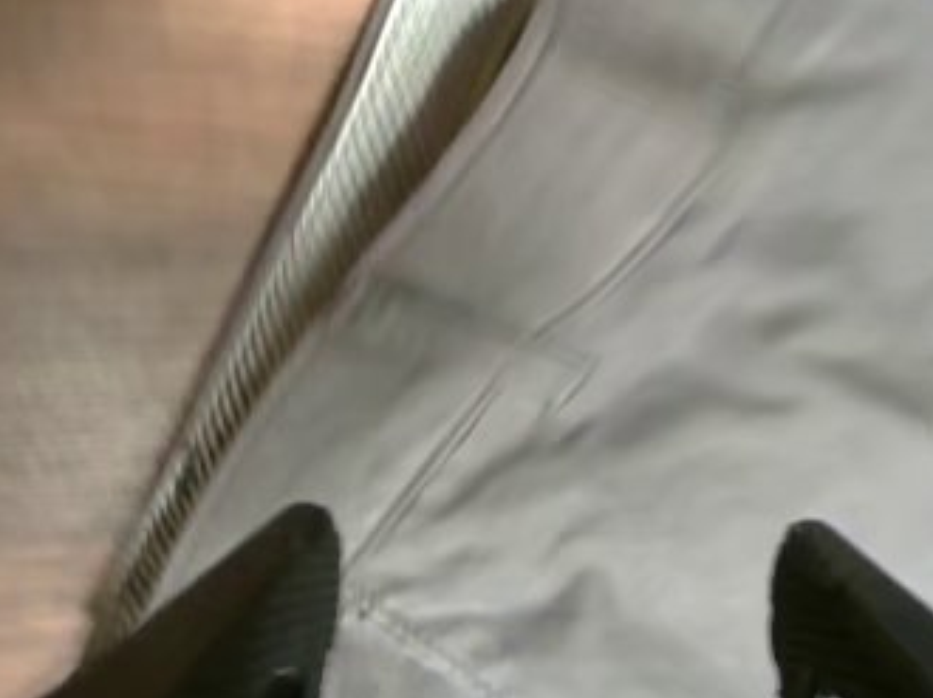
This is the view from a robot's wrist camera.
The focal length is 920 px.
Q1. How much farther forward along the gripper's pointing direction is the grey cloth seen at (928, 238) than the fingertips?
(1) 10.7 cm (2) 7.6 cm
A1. (1) 10.7 cm

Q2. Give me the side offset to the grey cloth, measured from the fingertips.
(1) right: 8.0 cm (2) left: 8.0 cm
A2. (1) right: 8.0 cm

